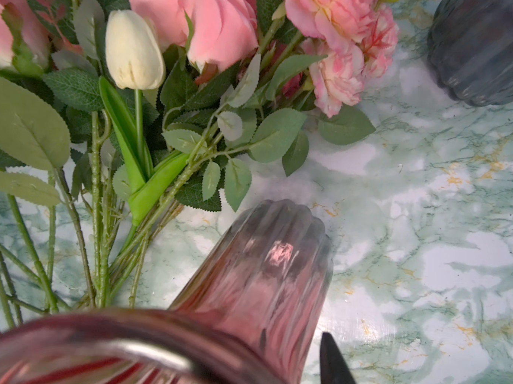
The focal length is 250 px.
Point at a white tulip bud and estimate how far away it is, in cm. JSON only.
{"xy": [134, 57], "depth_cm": 16.2}
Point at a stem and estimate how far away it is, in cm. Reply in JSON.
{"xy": [60, 178], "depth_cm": 21.2}
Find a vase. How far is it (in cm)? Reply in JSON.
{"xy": [508, 37], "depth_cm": 16.3}
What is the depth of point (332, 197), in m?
0.25
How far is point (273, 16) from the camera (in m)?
0.17
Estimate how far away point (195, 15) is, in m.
0.17
